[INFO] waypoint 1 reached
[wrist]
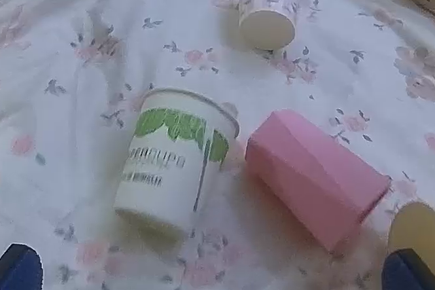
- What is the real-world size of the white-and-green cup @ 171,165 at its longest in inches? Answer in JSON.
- {"result_in": 3.4}
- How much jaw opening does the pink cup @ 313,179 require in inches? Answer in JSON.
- {"result_in": 2.3}
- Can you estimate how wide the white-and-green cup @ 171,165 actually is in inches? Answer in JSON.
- {"result_in": 2.3}
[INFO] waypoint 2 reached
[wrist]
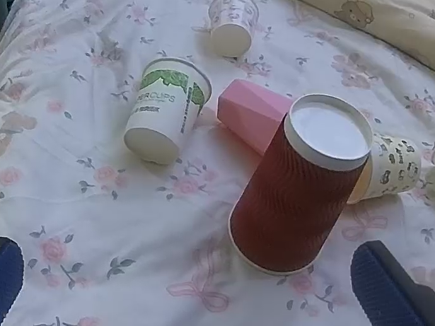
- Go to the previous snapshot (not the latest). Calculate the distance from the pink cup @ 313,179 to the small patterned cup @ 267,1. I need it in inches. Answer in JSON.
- {"result_in": 7.1}
